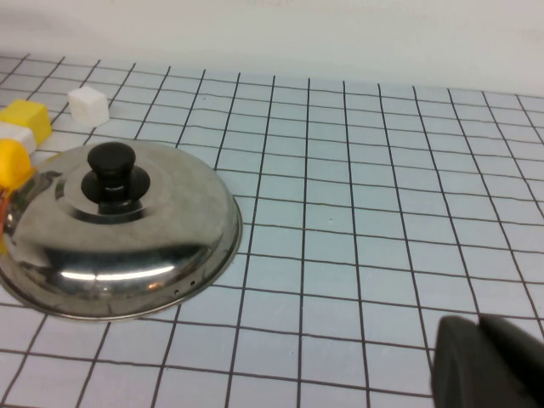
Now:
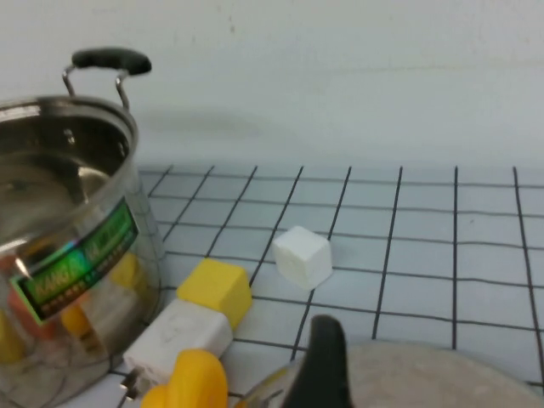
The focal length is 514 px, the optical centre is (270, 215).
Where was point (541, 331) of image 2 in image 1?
[222, 148]
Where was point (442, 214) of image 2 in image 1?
[188, 94]
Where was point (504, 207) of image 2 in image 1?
[226, 93]
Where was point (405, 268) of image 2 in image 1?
[157, 119]
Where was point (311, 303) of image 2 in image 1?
[92, 134]
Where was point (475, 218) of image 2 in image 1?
[207, 97]
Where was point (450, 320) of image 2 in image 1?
[176, 143]
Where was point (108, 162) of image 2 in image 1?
out of view
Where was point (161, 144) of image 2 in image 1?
out of view
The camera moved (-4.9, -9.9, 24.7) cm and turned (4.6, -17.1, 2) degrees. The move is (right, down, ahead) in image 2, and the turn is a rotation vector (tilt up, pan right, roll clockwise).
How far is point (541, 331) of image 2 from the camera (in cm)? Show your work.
Match in image 1: (222, 148)
Lens distortion: small
With the camera's turn undone = (222, 148) rotated by (-4.6, 17.1, -2) degrees = (375, 188)
Parallax in x = 375 − 541 = -166 px
Pixels from centre = 375 − 270 = 105 px
Depth = (focal length × move right − pixels from centre × move ahead) / parallax = (514 × (-4.9) − 105 × 24.7) / (-166) = (-2518.6 − 2593.5) / (-166) = -5112.1 / (-166) = 30.8 cm
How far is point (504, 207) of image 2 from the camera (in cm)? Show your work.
Match in image 1: (226, 93)
Lens distortion: small
With the camera's turn undone = (226, 93) rotated by (-4.6, 17.1, -2) degrees = (377, 133)
Parallax in x = 377 − 504 = -127 px
Pixels from centre = 377 − 270 = 107 px
Depth = (focal length × move right − pixels from centre × move ahead) / parallax = (514 × (-4.9) − 107 × 24.7) / (-127) = (-2518.6 − 2642.9) / (-127) = -5161.5 / (-127) = 40.6 cm
